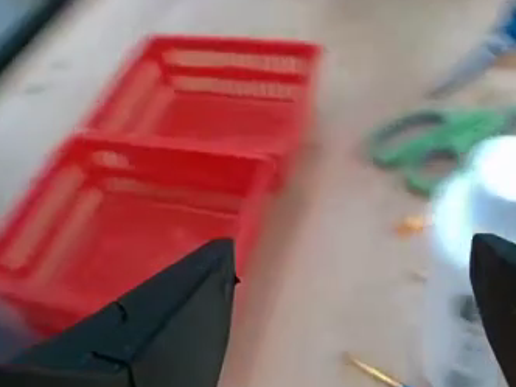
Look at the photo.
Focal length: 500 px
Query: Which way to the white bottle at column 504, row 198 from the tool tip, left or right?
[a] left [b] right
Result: b
